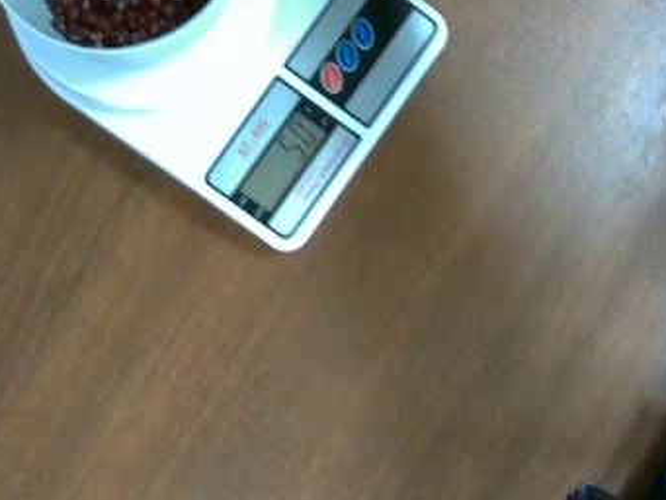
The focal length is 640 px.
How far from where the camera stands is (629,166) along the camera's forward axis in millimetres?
367

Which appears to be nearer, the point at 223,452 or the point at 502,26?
the point at 223,452

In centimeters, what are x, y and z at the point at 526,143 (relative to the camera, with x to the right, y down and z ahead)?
(10.5, -5.8, 36.5)

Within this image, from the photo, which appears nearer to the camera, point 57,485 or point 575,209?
point 57,485

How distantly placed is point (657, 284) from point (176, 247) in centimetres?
26.3

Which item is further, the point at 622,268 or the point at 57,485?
the point at 622,268

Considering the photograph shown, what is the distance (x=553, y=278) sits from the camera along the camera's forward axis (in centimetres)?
35.7

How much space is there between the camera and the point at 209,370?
1.114ft

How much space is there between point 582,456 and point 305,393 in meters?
0.153

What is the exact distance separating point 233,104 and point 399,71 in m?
0.090

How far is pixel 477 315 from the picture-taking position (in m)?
0.352

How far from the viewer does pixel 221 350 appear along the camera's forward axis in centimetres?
34.1

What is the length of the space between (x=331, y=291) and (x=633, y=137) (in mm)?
187

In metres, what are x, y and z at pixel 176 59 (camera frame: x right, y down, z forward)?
(-0.078, -0.094, 0.314)

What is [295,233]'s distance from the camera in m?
0.336

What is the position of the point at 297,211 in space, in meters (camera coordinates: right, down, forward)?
(-0.019, -0.020, 0.337)

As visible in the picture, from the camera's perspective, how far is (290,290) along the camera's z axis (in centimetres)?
34.7

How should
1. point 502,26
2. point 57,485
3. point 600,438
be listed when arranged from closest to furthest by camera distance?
point 57,485, point 600,438, point 502,26

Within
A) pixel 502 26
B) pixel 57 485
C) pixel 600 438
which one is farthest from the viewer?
pixel 502 26

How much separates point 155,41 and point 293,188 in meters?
0.102

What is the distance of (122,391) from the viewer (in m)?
0.335

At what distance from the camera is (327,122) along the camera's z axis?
1.121 ft

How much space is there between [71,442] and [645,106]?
36.7cm
